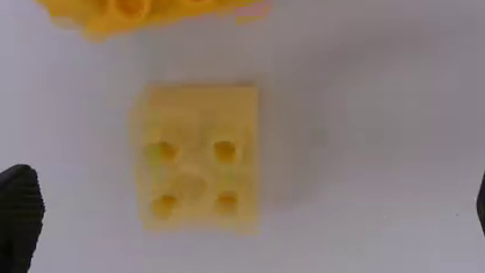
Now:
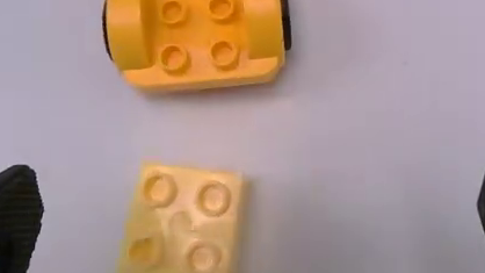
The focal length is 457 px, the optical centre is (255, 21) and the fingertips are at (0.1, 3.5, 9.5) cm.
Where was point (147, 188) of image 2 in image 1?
[150, 147]
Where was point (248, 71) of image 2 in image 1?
out of view
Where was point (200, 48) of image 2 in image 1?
out of view
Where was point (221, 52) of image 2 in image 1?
out of view
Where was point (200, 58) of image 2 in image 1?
out of view
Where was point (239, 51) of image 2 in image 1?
out of view
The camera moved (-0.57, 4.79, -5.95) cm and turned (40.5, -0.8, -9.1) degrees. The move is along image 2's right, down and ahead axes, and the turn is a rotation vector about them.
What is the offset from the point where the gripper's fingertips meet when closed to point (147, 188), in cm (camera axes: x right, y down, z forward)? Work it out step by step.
In image 1: (150, 147)
Lens distortion: small
With the camera's turn undone = (150, 147) rotated by (-40.5, 0.8, 9.1) degrees = (19, 649)
Disparity in y = 649 - 188 = 461 px
Pixels from centre = 649 - 21 = 628 px
Depth = (focal length * move down - pixels from centre * move ahead) / disparity = (457 * 4.79 - 628 * (-5.95)) / 461 = (2189.03 - (-3736.6)) / 461 = 5925.63 / 461 = 12.9 cm
Right of the camera = (x - centre x) * depth / focal length = (147 - 255) * 12.9 / 457 = -3.0 cm
Down from the camera = (y - centre y) * depth / focal length = (188 - 21) * 12.9 / 457 = 4.7 cm
From the fingertips = (right, down, depth) - fingertips = (-3.0, 4.7, 12.9) - (0.1, 3.5, 9.5) = (-3.1, 1.2, 3.4) cm
Between the fingers? no
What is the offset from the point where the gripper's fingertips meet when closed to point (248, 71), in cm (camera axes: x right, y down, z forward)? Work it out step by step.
In image 1: out of view, so can't triangulate
Depth ≈ 14.3 cm
Right of the camera = (x - centre x) * depth / focal length = (248 - 255) * 14.3 / 457 = -0.2 cm
Down from the camera = (y - centre y) * depth / focal length = (71 - 21) * 14.3 / 457 = 1.6 cm
From the fingertips = (right, down, depth) - fingertips = (-0.2, 1.6, 14.3) - (0.1, 3.5, 9.5) = (-0.3, -1.9, 4.8) cm
Between the fingers? no
